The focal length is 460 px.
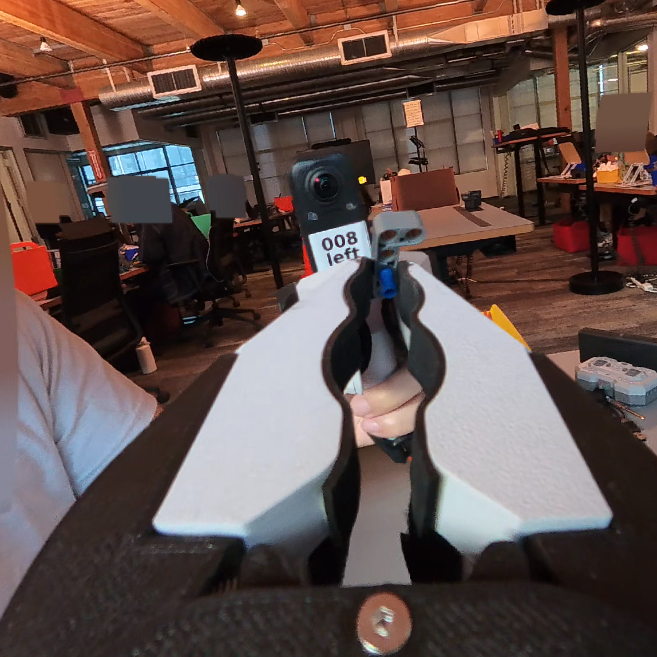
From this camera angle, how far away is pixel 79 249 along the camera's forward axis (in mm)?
2445

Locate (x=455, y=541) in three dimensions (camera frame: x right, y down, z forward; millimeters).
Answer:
(21, 34, 74)

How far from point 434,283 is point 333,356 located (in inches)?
1.40

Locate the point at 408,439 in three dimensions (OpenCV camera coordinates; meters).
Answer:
(0.050, 0.065, 0.269)

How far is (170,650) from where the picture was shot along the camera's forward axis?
0.174 ft

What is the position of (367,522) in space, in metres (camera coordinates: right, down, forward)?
(0.046, 0.199, 0.484)

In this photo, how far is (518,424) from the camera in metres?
0.076

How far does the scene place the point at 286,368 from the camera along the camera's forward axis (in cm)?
9.4

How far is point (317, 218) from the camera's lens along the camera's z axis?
30.0cm

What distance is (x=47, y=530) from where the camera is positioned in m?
0.405

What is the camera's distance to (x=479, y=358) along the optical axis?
0.091 meters

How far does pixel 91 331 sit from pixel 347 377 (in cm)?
272.1

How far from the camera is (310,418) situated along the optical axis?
0.082 meters

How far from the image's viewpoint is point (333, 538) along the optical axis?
79mm
